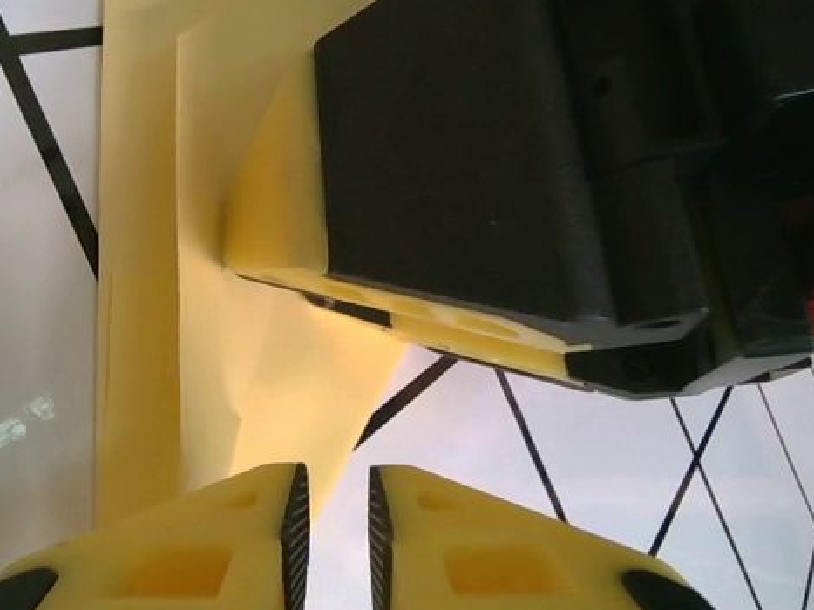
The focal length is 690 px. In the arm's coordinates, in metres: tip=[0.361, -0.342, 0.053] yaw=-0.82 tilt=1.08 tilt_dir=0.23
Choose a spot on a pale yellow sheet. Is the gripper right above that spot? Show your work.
Pale yellow sheet: pixel (225, 379)
Spot straight below the gripper: (174, 505)
Gap right in the image: about 0.008 m
Gap up in the image: about 0.024 m
Image right, in the arm's axes = (cos(yaw), sin(yaw)) = (cos(-0.82), sin(-0.82)) = (0.682, -0.731)
Image up, in the arm's axes = (-sin(yaw), cos(yaw)) = (0.731, 0.682)
Move = gap right * image right + gap up * image up = 0.008 * (0.682, -0.731) + 0.024 * (0.731, 0.682) = (0.023, 0.011) m
New position = tip + move = (0.361, -0.342) + (0.023, 0.011) = (0.384, -0.331) m
Distance to move = sqrt(0.023^2 + 0.011^2) = 0.025 m
Lined up (within 0.02 m)? 0.025 >= 0.02, so no
